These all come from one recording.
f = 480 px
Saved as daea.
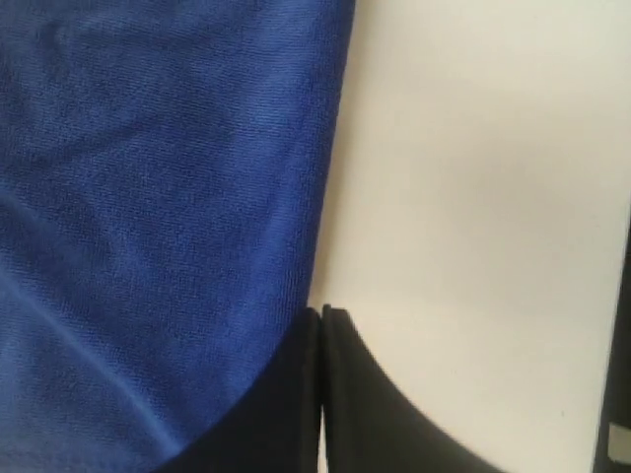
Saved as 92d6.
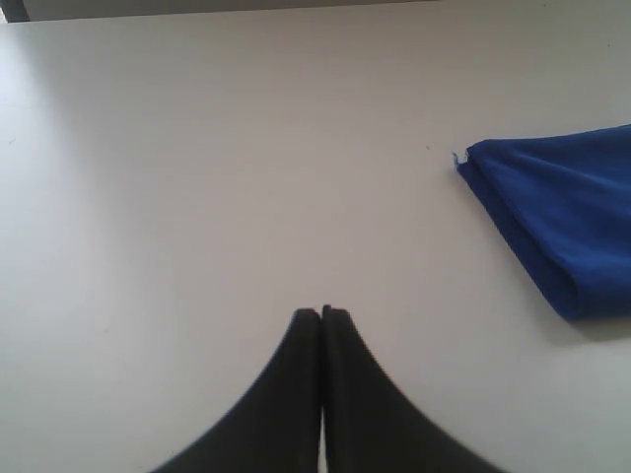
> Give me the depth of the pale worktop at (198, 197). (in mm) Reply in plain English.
Roughly 358 millimeters.
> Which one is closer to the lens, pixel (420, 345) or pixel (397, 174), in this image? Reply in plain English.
Going with pixel (420, 345).
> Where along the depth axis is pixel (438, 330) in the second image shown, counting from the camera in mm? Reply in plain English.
Depth: 268 millimeters.
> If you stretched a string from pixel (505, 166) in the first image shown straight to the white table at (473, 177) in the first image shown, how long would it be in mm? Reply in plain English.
That's roughly 14 millimeters.
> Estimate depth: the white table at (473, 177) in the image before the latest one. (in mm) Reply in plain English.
Its depth is about 194 millimeters.
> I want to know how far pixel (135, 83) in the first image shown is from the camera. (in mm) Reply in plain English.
The depth is 186 millimeters.
